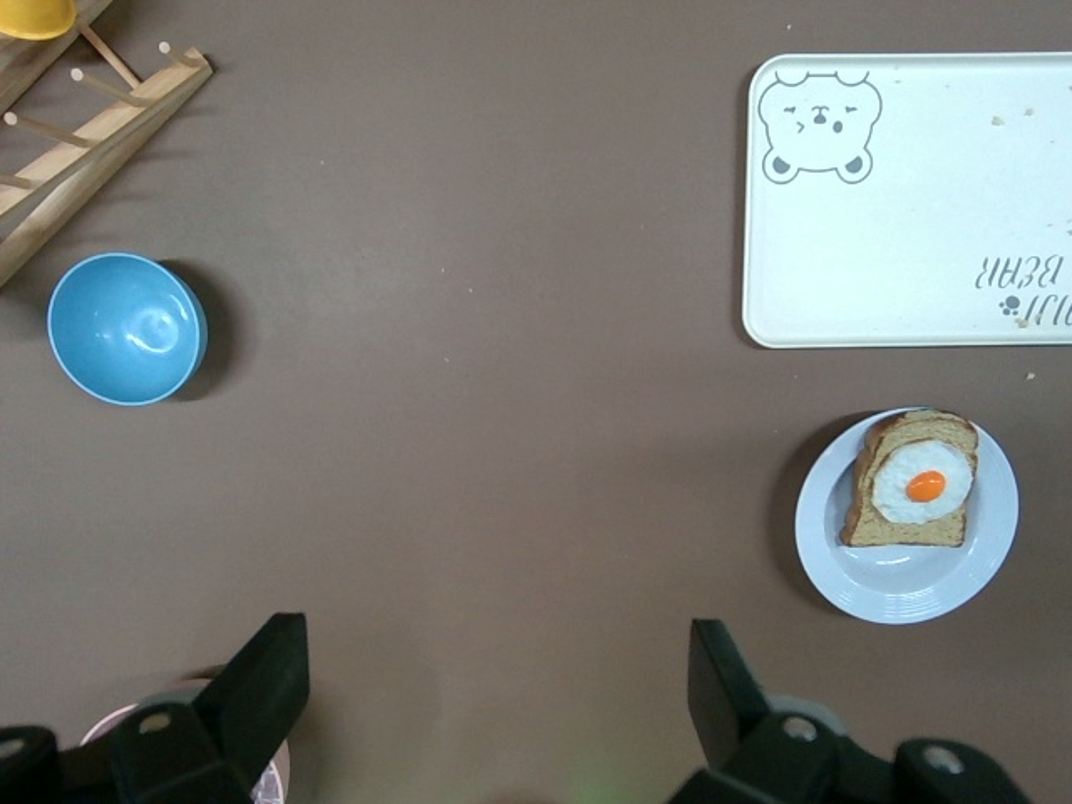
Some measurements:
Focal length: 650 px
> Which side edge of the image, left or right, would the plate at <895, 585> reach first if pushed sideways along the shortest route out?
right
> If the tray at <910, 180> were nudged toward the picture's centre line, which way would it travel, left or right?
left
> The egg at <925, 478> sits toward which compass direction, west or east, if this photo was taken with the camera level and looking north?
east
